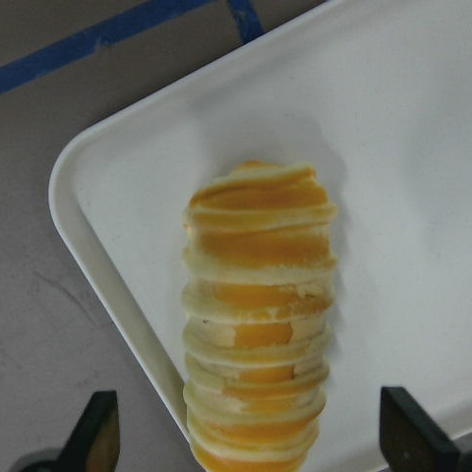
Work out how far left or right the plate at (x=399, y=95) is from the claw. Measure in inches. No need to be exact.
Answer: Right 3 inches
What is the remaining forward travel for the fingers to reach the plate in inches? No need to be exact.
Answer: Around 2 inches
